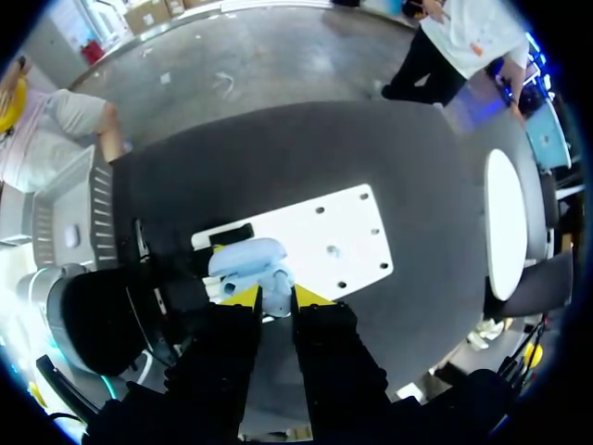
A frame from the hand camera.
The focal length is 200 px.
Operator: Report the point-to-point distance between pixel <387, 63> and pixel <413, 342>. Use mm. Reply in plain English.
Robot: Pixel <387, 63> and pixel <413, 342> sit about 2083 millimeters from each other.
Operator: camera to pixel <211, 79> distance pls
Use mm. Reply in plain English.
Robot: The range from the camera to pixel <211, 79> is 1127 millimeters.
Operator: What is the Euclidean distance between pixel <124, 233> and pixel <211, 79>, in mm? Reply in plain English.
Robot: The vector from pixel <124, 233> to pixel <211, 79> has a length of 1385 millimeters.
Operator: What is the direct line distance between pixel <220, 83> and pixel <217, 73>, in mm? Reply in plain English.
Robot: The actual distance between pixel <220, 83> and pixel <217, 73> is close to 139 millimeters.
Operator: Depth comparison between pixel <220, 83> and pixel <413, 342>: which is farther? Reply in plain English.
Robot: Ranking pixel <220, 83> and pixel <413, 342> by depth, the farther comes out as pixel <220, 83>.
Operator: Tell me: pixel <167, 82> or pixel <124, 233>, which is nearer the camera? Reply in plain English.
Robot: Out of pixel <167, 82> and pixel <124, 233>, closest to the camera is pixel <124, 233>.
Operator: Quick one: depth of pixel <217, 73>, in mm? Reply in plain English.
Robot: The distance between the lens and pixel <217, 73> is 1137 millimeters.
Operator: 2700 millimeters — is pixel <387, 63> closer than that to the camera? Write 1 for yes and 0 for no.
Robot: 1
